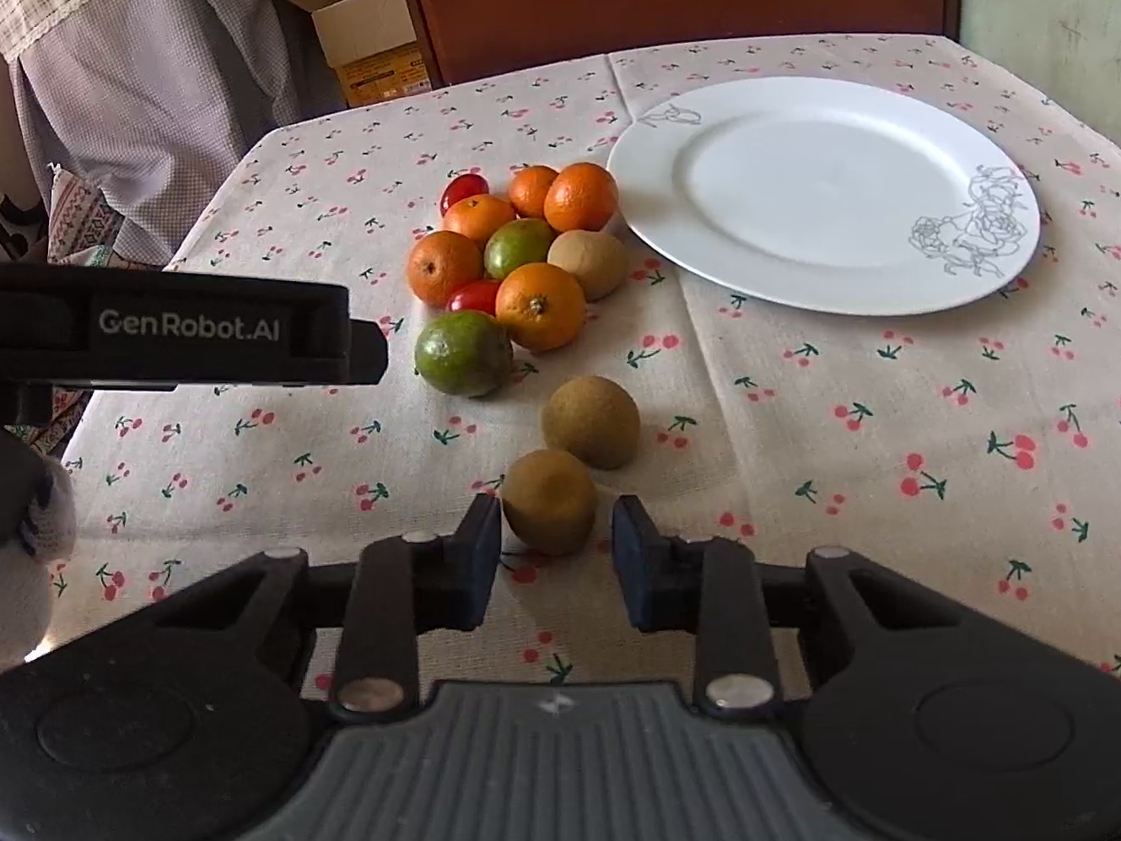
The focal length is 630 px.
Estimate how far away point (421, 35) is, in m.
0.454
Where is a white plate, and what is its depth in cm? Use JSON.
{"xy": [808, 192], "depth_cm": 25.8}
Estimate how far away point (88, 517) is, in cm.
20.2
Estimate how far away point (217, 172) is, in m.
0.533
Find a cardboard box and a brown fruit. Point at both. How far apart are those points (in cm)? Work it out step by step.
Cardboard box: at (363, 29), depth ~ 55.0 cm
Brown fruit: at (546, 493), depth ~ 15.5 cm
Offset in the image plane ~ 41.5 cm
Depth offset = 55.0 - 15.5 = 39.5 cm
Total distance = sqrt(offset in the image plane**2 + depth offset**2) = sqrt(41.5**2 + 39.5**2) = 57.3 cm
